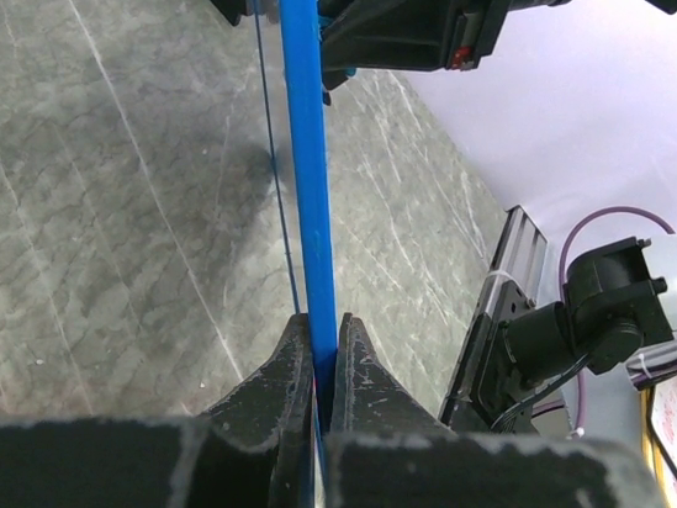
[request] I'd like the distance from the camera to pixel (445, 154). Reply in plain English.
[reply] Close to 0.639 m.
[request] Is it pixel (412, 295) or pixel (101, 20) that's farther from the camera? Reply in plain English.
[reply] Pixel (412, 295) is farther.
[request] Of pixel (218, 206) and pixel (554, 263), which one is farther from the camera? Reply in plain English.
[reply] Pixel (554, 263) is further.
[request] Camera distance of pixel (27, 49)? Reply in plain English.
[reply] Looks like 0.294 m.
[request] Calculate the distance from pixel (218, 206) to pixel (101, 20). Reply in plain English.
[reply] Estimated: 0.140 m.
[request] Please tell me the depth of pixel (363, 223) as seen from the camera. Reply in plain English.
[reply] Roughly 0.444 m.
